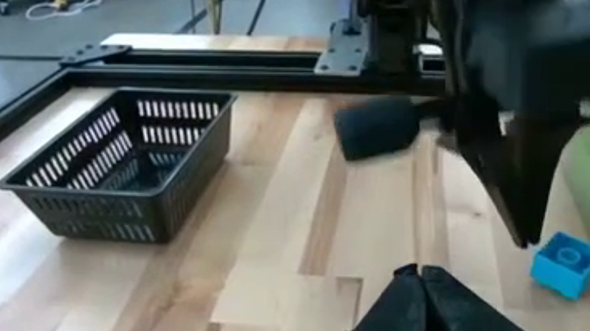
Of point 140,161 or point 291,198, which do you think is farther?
point 140,161

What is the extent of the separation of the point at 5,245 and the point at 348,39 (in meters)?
0.413

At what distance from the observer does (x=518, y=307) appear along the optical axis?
29.3 cm

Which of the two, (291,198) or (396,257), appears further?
(291,198)

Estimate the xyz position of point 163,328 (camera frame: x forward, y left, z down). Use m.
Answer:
(0.313, 0.076, 0.096)

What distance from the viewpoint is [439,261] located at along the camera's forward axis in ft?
1.099

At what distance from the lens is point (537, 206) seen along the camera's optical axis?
0.272 metres

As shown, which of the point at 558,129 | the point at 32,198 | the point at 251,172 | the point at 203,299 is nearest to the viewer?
the point at 558,129

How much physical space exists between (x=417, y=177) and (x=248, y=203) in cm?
13.7

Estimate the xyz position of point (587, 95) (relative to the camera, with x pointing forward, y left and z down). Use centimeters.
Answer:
(20.1, -12.0, -2.9)

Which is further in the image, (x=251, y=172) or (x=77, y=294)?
(x=251, y=172)

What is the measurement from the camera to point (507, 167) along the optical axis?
0.868 ft

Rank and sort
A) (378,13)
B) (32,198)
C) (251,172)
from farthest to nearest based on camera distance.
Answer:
(378,13)
(251,172)
(32,198)

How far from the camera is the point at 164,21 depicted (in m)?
3.778

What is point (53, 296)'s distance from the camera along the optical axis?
0.346 m

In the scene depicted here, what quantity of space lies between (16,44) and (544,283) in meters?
3.840

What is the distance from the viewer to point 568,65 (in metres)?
0.195

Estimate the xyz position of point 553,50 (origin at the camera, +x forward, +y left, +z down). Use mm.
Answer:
(193, -101, -45)

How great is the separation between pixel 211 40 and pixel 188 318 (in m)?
0.499

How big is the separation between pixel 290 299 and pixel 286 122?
234 millimetres

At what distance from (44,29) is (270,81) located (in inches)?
144.48

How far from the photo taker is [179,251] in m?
0.372

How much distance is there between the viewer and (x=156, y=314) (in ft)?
1.061
